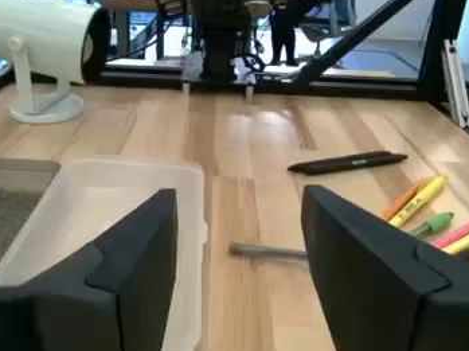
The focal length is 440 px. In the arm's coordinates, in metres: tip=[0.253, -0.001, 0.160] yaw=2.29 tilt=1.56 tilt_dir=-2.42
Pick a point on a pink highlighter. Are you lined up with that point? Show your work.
Pink highlighter: pixel (468, 227)
Going straight down, the gripper lands: below the picture
Gap right in the picture ≈ 0.241 m
Gap up in the picture ≈ 0.249 m
Picture right, in the arm's axes = (cos(yaw), sin(yaw)) = (cos(2.29), sin(2.29)) = (-0.659, 0.752)
Picture up, in the arm's axes = (-sin(yaw), cos(yaw)) = (-0.752, -0.659)
Move = gap right · picture right + gap up · picture up = 0.241 · (-0.659, 0.752) + 0.249 · (-0.752, -0.659) = (-0.346, 0.017) m
Target = tip + move = (0.253, -0.001) + (-0.346, 0.017) = (-0.093, 0.016) m
Distance to move = √((-0.346)² + 0.017²) = 0.346 m
Lined up (within 0.02 m)? 0.346 ≥ 0.02, so no
